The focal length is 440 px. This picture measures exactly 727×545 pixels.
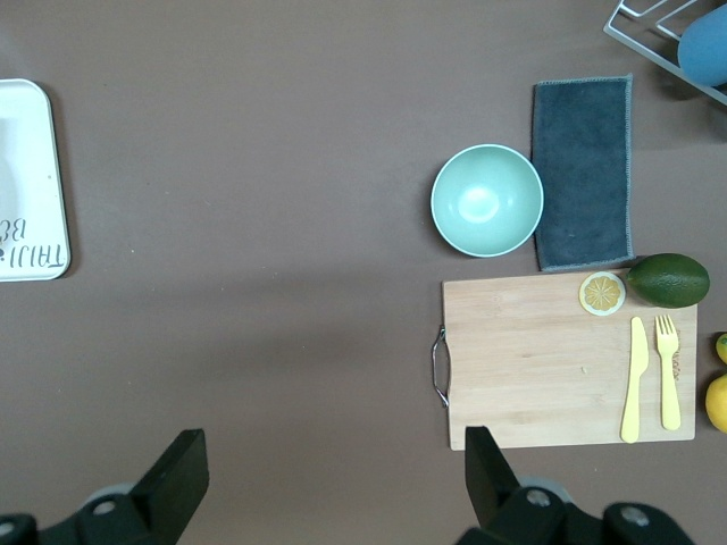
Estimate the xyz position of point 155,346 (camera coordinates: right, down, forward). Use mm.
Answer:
(-297, 103, 616)

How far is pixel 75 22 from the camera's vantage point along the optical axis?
56.8cm

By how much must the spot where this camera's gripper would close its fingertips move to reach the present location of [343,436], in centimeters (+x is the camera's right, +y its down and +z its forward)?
(-2.1, 17.0, 45.6)

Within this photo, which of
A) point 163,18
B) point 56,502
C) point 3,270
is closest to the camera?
point 163,18

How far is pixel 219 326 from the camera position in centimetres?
60.8

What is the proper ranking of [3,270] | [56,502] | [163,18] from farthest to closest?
[56,502] > [3,270] > [163,18]

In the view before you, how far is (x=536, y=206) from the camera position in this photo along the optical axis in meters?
0.526

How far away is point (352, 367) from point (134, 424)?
330 mm

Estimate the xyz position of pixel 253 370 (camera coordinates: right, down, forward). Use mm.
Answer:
(-157, 135, 614)

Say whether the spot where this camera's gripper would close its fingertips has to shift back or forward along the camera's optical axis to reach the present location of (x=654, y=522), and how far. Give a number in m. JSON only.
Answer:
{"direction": "back", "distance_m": 0.072}

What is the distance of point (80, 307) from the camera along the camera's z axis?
615 millimetres

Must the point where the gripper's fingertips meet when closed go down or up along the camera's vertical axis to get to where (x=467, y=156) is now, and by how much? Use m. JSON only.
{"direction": "up", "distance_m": 0.203}

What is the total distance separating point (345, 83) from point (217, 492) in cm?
60.1

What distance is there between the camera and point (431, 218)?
1.900 feet

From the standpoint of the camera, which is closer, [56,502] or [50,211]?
[50,211]

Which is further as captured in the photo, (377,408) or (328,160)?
(377,408)

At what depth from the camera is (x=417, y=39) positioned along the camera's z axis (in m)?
0.552

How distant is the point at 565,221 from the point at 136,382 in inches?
24.75

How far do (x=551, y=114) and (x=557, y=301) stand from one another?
239 millimetres

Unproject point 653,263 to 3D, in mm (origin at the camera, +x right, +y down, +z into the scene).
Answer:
(341, -12, 517)

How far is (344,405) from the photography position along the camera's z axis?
0.614 meters

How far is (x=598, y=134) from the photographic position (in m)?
0.552

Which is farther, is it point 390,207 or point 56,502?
point 56,502

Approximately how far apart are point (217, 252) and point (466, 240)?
33.1cm

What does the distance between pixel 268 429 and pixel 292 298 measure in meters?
0.194

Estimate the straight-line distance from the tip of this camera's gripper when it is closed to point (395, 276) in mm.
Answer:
432

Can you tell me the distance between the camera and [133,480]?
64.2cm
